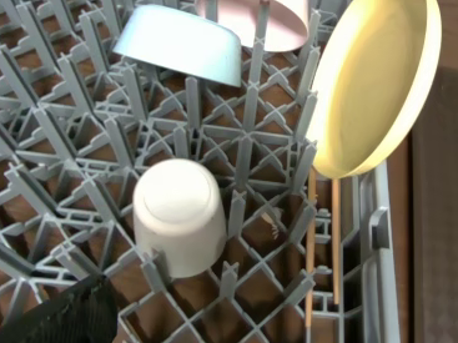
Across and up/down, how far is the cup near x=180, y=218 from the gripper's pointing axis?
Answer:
Left 2.7 inches; down 3.3 inches.
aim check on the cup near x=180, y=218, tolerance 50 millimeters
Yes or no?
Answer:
No.
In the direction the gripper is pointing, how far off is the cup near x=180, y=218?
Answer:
5.7 inches.
